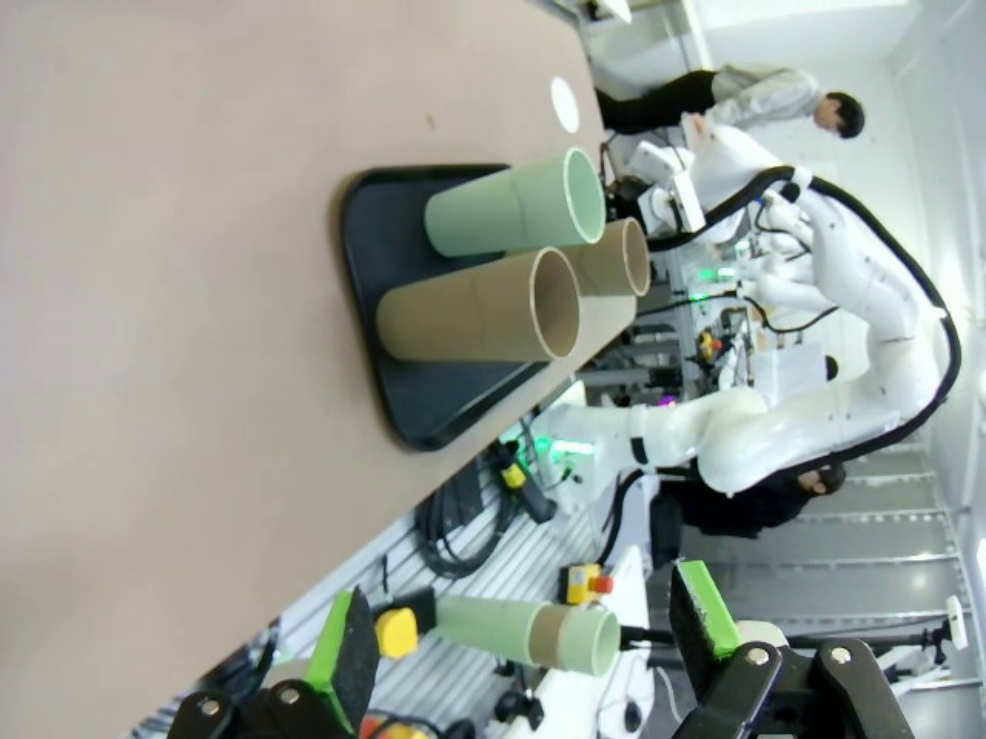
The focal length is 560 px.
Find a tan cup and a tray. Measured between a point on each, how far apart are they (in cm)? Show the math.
Tan cup: pixel (509, 308), depth ≈ 39.3 cm
Tray: pixel (433, 399), depth ≈ 53.9 cm
Difference in the image plane ≈ 9.8 cm
Depth difference = 53.9 - 39.3 = 14.6 cm
Distance = √(difference in the image plane² + depth difference²) = √(9.8² + 14.6²) = 17.6 cm
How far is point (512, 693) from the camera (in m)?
0.840
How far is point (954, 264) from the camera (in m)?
3.352
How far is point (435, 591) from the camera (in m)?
0.731
